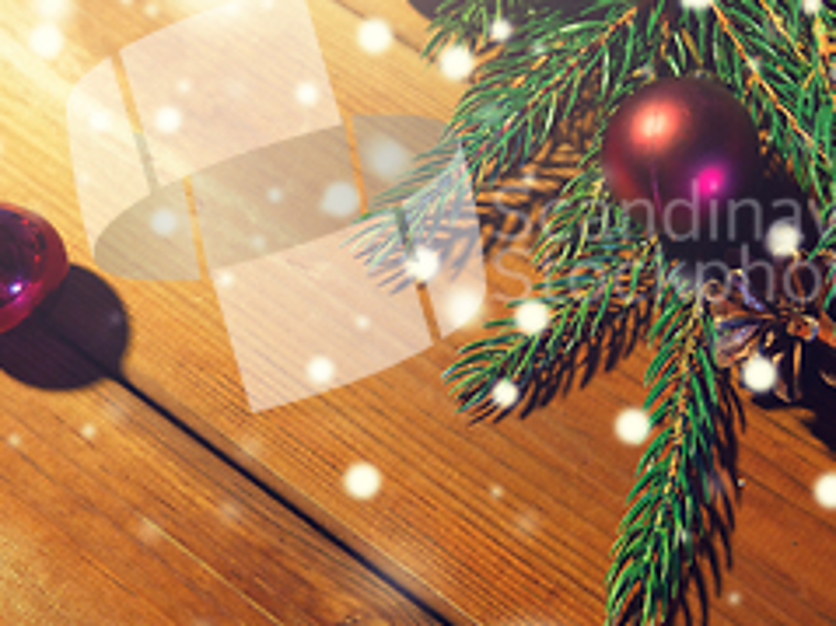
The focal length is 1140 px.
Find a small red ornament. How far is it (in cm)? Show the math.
Pixel: (683, 159)
Edges: (659, 82), (708, 239)
Size in the image = sqrt((708 - 659)**2 + (239 - 82)**2) = 164 px
Physical size ~ 3.5 cm
Distance = focal length * physical size / size in the image = 1140 * 3.5 / 164 = 24.3 cm
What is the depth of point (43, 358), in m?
0.28
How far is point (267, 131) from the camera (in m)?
0.30
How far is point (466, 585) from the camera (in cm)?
26.4
